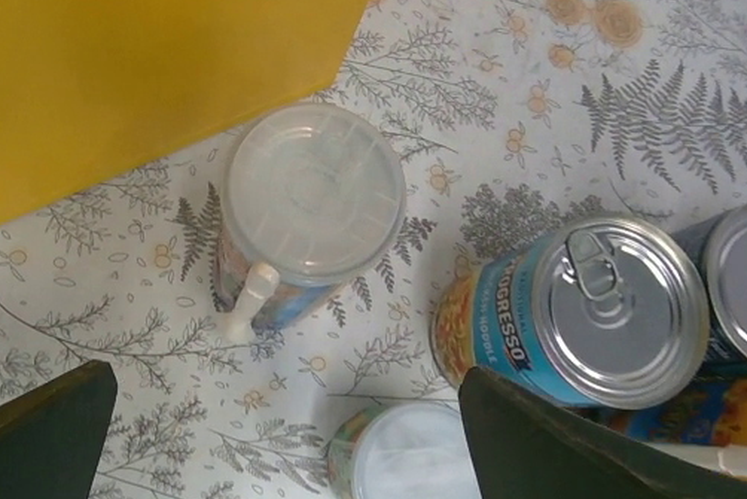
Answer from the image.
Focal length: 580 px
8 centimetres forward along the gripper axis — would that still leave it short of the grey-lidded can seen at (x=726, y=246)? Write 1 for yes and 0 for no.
1
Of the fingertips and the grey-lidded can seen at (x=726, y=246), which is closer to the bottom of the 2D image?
the fingertips
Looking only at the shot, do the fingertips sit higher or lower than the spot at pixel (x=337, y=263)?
lower
